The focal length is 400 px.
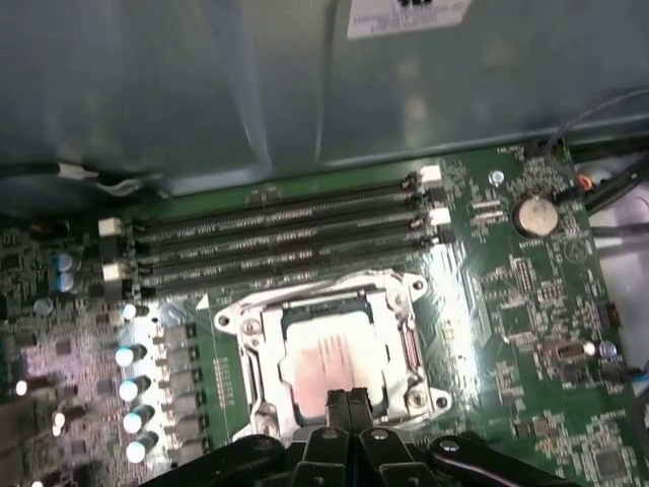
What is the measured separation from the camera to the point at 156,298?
0.191m

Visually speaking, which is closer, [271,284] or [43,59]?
[43,59]

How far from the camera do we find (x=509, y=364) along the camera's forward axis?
197mm

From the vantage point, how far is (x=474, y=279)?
0.660 feet

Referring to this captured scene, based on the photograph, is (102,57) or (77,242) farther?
(77,242)

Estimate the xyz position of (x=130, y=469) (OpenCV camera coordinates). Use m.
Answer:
(-0.088, 0.101, 0.182)

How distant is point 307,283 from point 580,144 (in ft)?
0.581

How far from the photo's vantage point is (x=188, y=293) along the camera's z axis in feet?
0.634

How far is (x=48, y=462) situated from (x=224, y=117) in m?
0.174

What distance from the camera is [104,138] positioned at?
139 mm

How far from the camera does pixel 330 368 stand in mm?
184

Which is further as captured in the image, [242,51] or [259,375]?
[259,375]

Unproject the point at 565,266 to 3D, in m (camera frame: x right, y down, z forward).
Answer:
(0.124, 0.009, 0.205)

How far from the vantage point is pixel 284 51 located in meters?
0.105

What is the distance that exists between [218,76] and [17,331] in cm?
16.2

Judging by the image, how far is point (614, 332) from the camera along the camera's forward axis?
0.656 feet

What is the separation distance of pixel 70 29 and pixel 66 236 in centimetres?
13.4

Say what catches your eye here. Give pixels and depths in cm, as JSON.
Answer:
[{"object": "green motherboard", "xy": [507, 294], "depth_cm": 20.1}, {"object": "cpu", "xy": [327, 355], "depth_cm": 18.5}]
